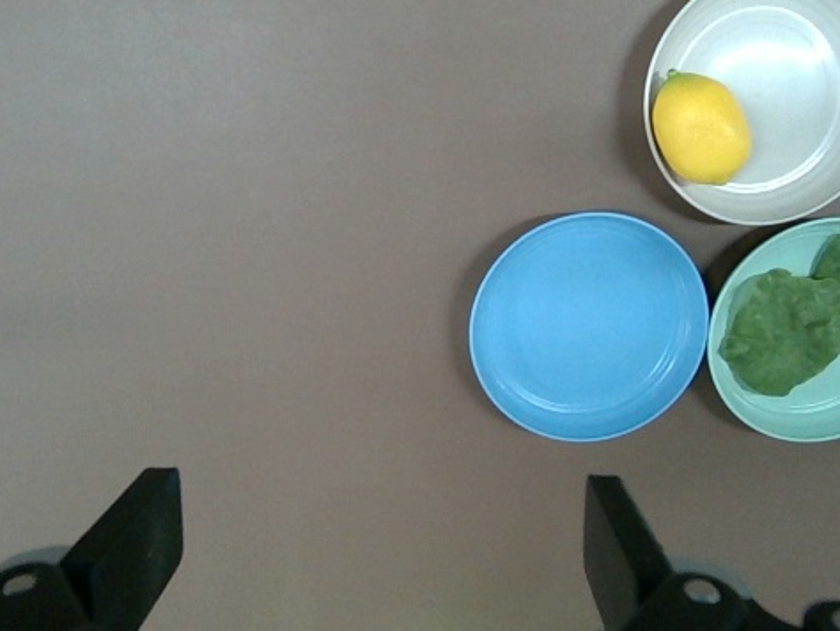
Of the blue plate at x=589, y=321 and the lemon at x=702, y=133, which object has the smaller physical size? The lemon
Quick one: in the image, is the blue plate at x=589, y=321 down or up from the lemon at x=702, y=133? Down
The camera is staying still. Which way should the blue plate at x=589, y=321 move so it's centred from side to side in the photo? Left
